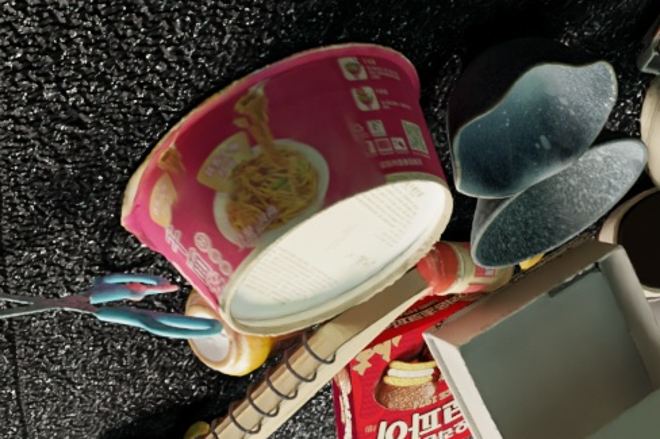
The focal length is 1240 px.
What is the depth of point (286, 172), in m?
0.631
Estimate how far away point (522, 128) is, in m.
0.688
